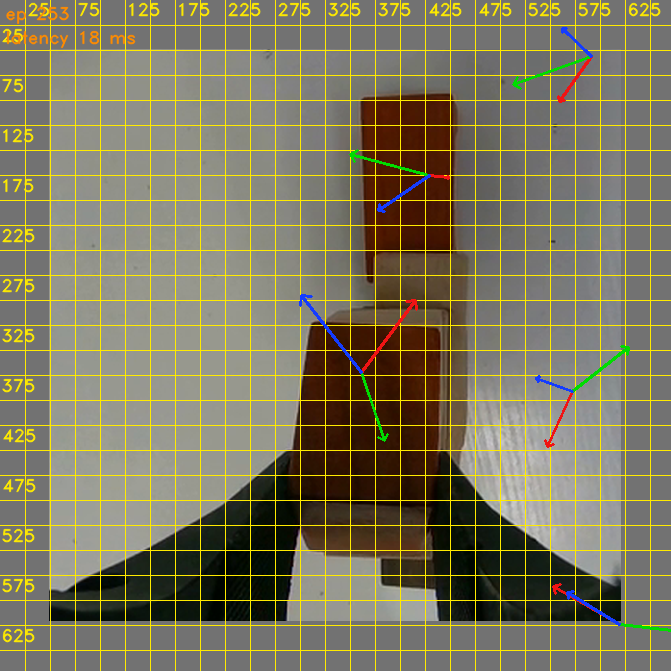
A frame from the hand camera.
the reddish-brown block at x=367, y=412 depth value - 0.13 m
